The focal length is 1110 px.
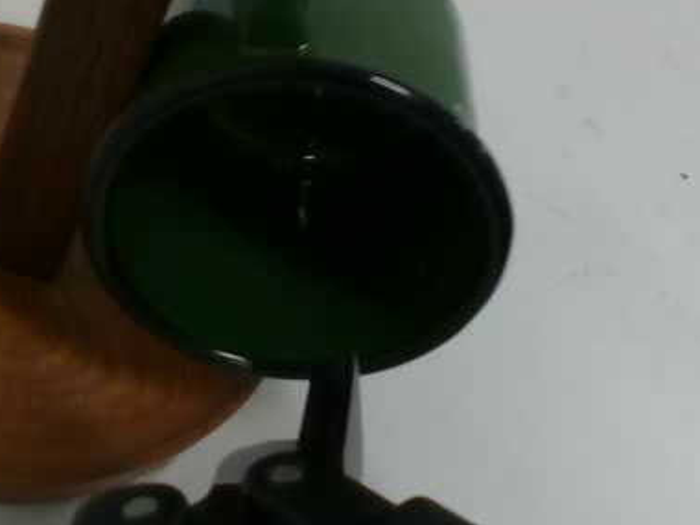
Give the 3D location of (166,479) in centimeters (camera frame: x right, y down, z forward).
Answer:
(-4.7, 5.6, 29.4)

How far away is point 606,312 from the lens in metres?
0.413

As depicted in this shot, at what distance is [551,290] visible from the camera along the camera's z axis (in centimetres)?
40.8

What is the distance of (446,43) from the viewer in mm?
244

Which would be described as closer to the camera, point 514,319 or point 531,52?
point 514,319

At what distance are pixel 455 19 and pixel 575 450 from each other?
166mm

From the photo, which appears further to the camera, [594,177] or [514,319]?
[594,177]

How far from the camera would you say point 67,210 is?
0.269 meters

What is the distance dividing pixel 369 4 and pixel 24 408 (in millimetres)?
127

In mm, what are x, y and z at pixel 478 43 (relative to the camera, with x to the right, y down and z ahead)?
(55, -95, 476)

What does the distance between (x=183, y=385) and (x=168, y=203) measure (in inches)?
1.95

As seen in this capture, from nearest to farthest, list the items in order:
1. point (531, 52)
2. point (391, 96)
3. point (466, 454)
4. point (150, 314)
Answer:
point (391, 96) < point (150, 314) < point (466, 454) < point (531, 52)

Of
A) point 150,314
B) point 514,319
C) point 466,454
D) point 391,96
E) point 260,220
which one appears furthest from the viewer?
point 514,319

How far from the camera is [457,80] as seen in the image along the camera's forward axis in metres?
0.235

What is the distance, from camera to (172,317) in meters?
0.254

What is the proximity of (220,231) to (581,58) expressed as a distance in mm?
278

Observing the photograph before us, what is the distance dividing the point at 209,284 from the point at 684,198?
0.906 feet

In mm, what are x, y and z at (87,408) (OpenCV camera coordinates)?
(-64, 36, 278)

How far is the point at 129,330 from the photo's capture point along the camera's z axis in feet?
0.964

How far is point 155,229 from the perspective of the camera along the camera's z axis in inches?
10.33

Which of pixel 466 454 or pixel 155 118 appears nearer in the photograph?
pixel 155 118

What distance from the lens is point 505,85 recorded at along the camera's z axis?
466 millimetres

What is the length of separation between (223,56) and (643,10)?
0.390 meters
